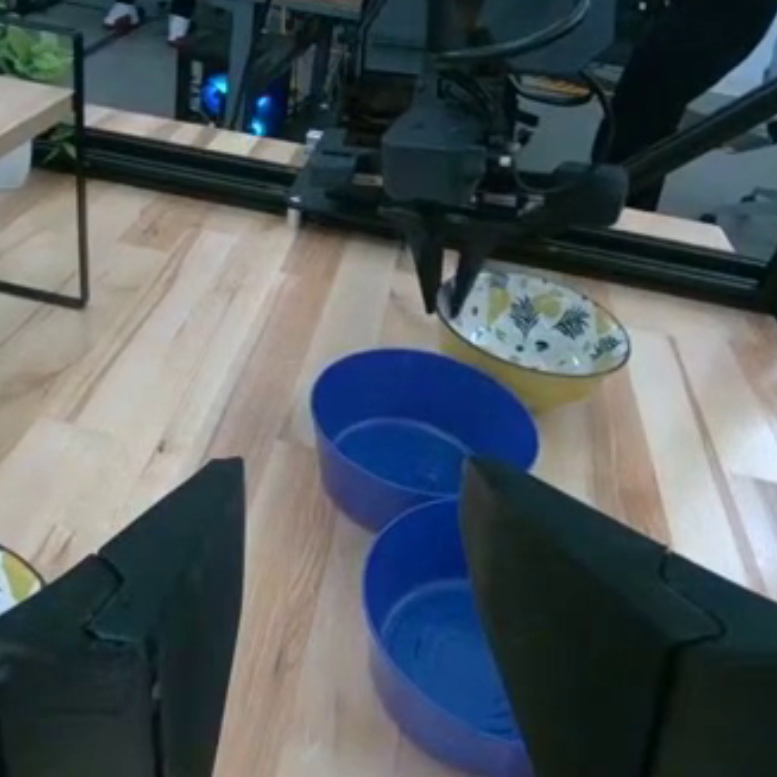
Work out how far the gripper fingertips are from the blue bowls located at (424, 424). Report lengths in centimetres.
35.7 centimeters away.
